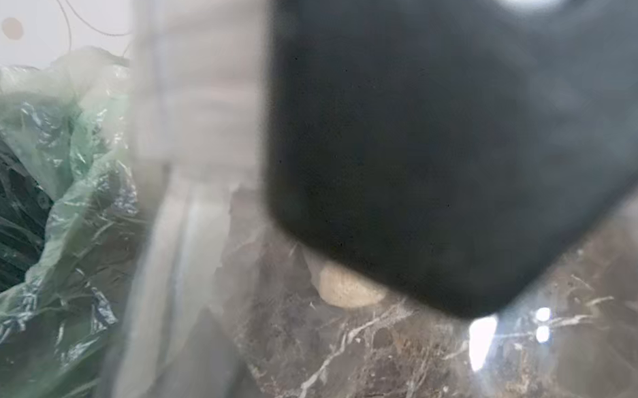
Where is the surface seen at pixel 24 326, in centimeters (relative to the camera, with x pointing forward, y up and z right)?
(14.5, -3.7, -8.7)

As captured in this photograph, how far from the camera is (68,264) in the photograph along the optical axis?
0.524ft

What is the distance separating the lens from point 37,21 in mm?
529

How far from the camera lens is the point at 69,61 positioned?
0.232 metres

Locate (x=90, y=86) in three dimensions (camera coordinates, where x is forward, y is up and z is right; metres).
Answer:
(0.228, 0.045, -0.099)

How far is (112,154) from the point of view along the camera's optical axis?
182mm

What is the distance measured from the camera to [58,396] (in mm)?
156

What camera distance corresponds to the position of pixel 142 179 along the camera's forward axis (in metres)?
0.179

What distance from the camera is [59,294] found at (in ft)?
0.507

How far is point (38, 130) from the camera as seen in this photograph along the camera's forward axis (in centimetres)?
22.3

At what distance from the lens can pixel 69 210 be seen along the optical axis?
168mm
